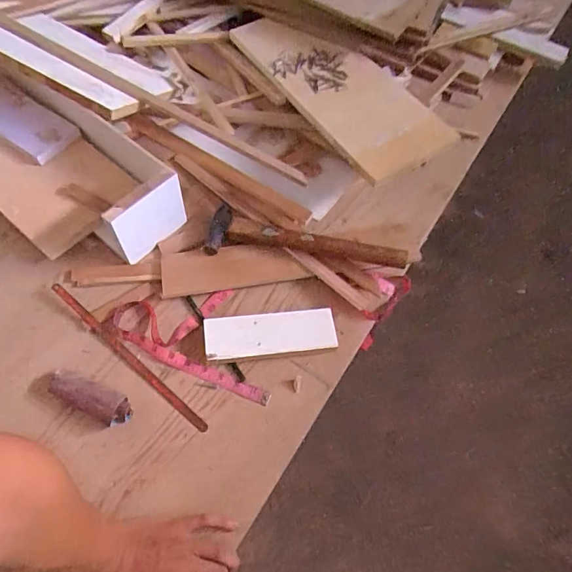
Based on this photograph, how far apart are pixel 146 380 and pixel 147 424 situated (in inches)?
2.38

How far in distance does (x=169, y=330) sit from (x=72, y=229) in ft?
0.75

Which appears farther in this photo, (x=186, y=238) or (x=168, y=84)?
(x=168, y=84)

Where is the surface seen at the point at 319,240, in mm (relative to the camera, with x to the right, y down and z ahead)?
(52, -71, 670)

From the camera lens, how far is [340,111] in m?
0.73

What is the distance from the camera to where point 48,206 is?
67.9 cm

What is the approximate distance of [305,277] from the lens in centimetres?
67.8

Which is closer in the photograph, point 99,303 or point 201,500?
point 201,500

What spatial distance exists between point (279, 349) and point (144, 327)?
199mm

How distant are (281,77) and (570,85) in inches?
31.13

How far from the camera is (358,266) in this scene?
667 millimetres

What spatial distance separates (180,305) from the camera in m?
0.65

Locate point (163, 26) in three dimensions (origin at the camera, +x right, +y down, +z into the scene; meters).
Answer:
(-0.253, -0.536, 0.887)

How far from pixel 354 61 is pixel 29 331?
2.261 ft

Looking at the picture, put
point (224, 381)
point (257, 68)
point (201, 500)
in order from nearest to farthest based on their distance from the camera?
point (201, 500) → point (224, 381) → point (257, 68)

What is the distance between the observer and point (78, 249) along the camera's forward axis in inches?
26.60

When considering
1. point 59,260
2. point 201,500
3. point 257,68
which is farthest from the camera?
point 257,68

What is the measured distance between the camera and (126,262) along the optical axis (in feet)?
2.22

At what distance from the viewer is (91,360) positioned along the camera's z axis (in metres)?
0.60

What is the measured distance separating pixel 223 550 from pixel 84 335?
34.1cm

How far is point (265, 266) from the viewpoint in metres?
0.68

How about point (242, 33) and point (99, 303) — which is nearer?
point (99, 303)

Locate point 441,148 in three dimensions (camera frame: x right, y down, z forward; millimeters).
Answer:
(250, -222, 692)
